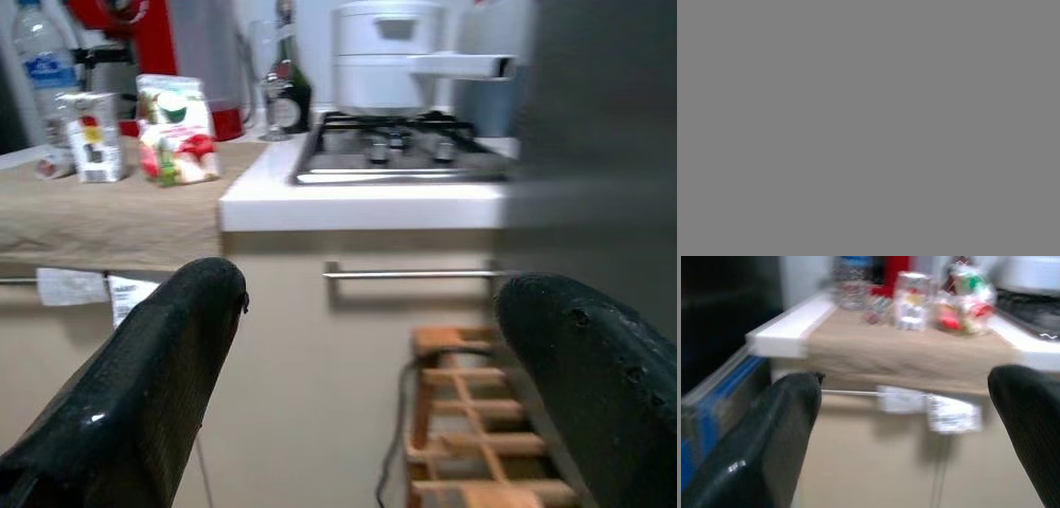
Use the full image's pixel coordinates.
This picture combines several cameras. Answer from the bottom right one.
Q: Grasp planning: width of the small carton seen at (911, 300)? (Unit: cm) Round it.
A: 6 centimetres wide.
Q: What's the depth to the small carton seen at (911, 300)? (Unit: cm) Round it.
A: About 49 centimetres.
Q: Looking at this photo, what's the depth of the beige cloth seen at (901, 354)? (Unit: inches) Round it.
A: Roughly 17 inches.
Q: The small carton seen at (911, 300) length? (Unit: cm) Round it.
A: Somewhere around 10 centimetres.
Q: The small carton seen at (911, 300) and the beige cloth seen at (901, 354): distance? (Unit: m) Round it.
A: I get 0.11 metres.
